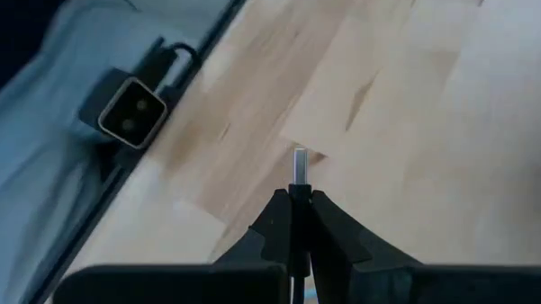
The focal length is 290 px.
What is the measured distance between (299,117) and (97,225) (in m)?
0.178

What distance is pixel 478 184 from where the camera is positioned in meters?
0.165

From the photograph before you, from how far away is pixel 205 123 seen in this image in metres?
0.234

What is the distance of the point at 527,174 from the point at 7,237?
1.268 ft

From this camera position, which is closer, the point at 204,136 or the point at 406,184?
the point at 406,184

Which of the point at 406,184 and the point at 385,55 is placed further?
the point at 385,55

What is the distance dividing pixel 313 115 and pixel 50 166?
24.3cm

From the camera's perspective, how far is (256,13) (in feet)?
0.860

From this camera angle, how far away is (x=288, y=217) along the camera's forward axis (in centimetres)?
8.1

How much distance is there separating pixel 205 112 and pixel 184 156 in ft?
0.128

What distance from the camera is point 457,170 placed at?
171 mm

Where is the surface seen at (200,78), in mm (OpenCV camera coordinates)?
(-60, -63, 253)

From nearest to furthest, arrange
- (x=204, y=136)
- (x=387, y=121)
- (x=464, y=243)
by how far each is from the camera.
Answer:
(x=464, y=243) → (x=387, y=121) → (x=204, y=136)

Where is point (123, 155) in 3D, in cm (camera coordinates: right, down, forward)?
(-12.2, 0.3, 24.4)

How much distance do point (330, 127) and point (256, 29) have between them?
0.117m

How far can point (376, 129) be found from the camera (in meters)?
0.194

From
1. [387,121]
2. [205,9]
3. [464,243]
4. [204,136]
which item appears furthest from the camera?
[205,9]

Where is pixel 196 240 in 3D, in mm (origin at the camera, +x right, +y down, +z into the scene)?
(-51, 61, 201)

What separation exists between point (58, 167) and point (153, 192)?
11.2cm

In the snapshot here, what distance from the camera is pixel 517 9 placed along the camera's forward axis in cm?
19.6

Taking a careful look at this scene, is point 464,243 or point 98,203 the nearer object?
point 464,243

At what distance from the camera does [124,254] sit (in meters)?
0.213

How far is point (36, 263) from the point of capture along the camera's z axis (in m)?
0.234
